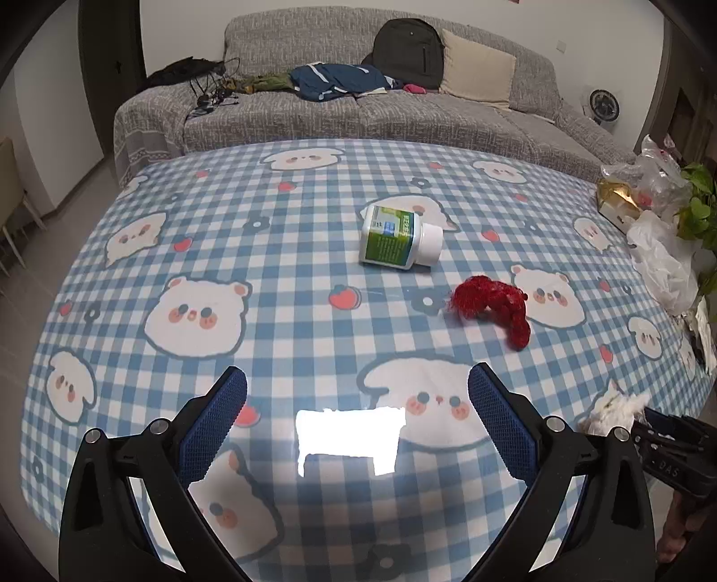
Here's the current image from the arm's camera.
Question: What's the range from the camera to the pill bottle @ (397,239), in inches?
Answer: 8.5in

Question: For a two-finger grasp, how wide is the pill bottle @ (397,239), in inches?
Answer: 2.7in

